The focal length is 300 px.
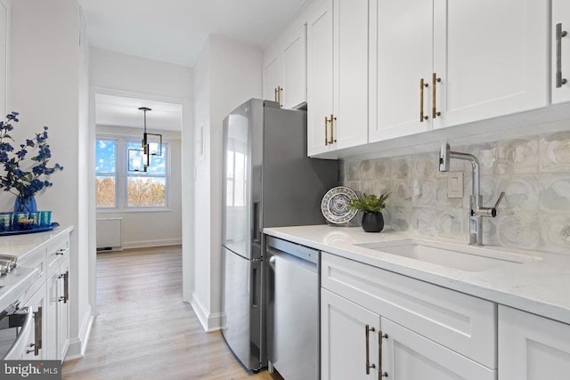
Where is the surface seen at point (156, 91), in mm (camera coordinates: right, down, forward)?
(-1346, -1034, 3125)

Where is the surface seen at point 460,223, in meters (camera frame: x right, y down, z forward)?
(0.88, 0.17, 1.50)

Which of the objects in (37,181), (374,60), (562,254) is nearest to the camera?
(562,254)

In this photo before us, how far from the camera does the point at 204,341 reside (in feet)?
7.88

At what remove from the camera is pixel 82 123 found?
2.32 m

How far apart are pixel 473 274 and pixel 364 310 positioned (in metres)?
0.46

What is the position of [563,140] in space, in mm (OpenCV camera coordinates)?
(1050, -188, 1127)

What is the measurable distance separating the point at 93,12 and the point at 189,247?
2281 mm

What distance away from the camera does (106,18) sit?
240 cm

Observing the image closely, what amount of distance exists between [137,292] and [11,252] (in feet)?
8.35

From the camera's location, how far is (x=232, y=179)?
92.9 inches

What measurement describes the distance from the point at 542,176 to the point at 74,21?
2936 mm

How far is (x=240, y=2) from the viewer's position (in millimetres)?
2193

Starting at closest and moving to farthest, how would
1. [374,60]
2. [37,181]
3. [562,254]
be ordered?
[562,254] → [374,60] → [37,181]

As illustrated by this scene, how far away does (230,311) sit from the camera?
2318 millimetres

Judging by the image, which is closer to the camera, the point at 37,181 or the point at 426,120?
the point at 426,120

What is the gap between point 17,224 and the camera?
1.73m

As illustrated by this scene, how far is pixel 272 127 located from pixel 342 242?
3.20 ft

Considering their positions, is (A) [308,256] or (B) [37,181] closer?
(A) [308,256]

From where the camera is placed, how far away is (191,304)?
3.13m

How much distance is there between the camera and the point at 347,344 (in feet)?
4.22

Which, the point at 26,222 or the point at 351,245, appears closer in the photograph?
the point at 351,245

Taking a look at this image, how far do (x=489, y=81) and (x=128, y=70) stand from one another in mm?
3125
